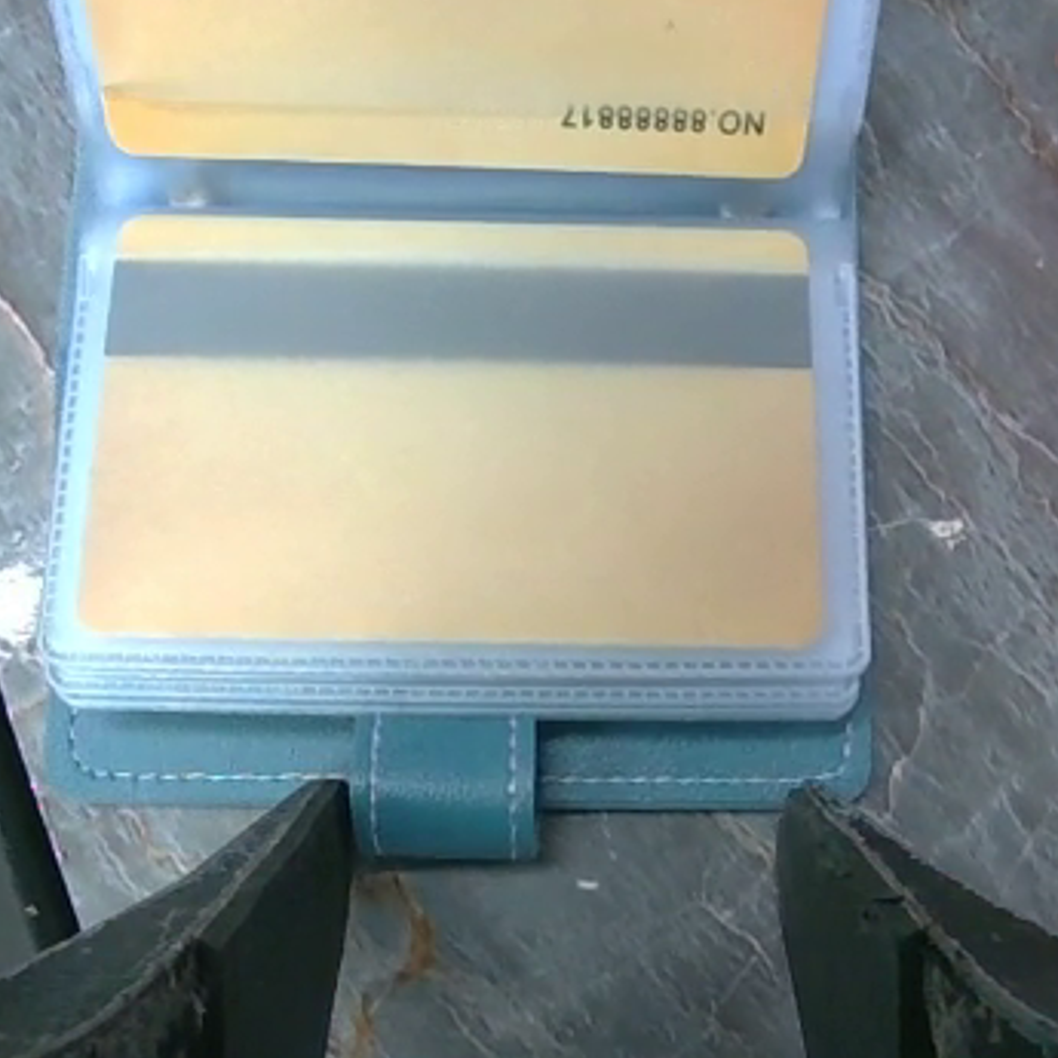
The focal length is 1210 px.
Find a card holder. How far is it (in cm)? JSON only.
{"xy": [464, 378], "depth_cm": 14.1}
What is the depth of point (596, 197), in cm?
14.9
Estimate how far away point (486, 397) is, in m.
0.141
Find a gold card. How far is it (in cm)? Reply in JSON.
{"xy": [387, 47], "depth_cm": 13.7}
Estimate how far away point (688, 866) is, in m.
0.156
